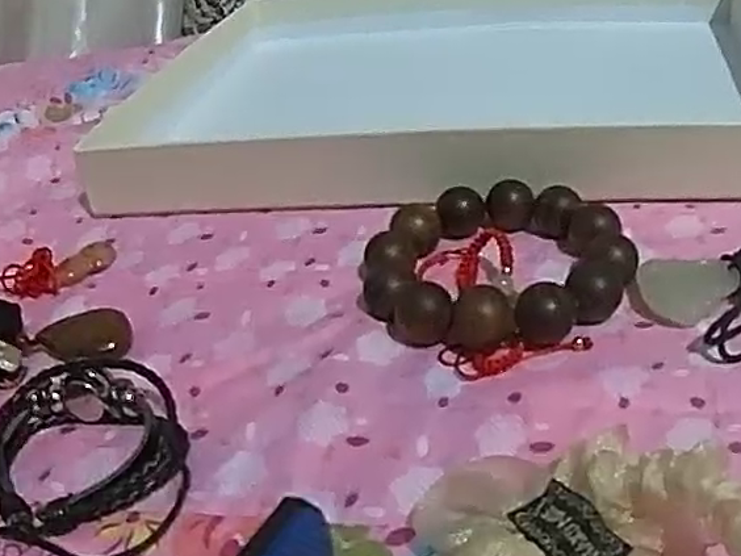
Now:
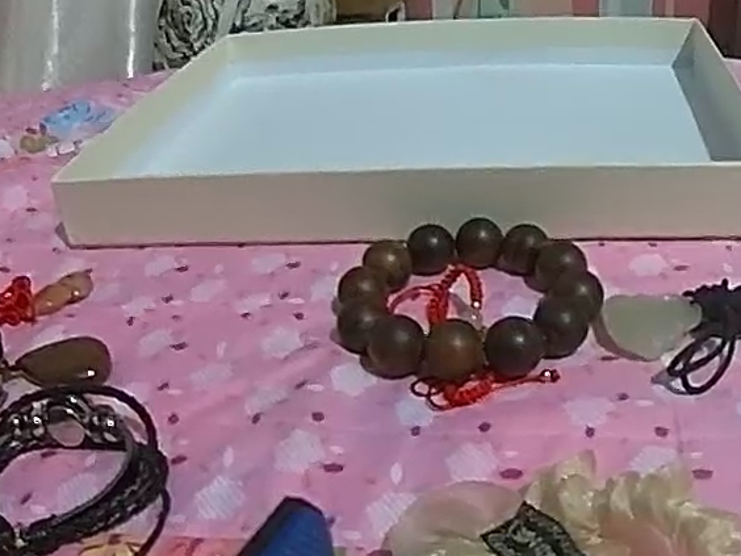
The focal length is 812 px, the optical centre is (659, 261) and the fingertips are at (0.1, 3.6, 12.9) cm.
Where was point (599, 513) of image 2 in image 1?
[631, 491]
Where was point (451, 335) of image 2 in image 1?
[480, 302]
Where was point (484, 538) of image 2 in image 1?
[511, 516]
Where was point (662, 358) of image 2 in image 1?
[698, 325]
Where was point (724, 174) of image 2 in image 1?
out of view
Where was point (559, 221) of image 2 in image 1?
[592, 182]
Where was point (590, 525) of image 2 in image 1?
[622, 503]
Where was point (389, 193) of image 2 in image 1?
[417, 156]
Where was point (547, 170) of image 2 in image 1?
[580, 130]
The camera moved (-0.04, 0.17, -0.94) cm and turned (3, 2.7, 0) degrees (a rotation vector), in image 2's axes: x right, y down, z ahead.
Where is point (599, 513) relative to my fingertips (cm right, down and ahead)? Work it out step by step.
Match in image 1: (631, 491)
Lens distortion: too large to triangulate
Depth ≈ 17.8 cm
Right of the camera ≈ -1.4 cm
Down from the camera ≈ 5.7 cm
Offset = (right, down, depth) - fingertips = (-1.4, 5.7, 17.8) - (0.1, 3.6, 12.9) = (-1.5, 2.1, 4.9) cm
If I closed now, would that point be between the fingertips? no
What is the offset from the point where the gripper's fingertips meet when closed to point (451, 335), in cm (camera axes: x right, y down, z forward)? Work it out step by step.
Match in image 1: (480, 302)
Lens distortion: too large to triangulate
Depth ≈ 24.8 cm
Right of the camera ≈ -6.5 cm
Down from the camera ≈ 2.3 cm
Offset = (right, down, depth) - fingertips = (-6.5, 2.3, 24.8) - (0.1, 3.6, 12.9) = (-6.6, -1.3, 11.9) cm
If I closed now, would that point be between the fingertips? no
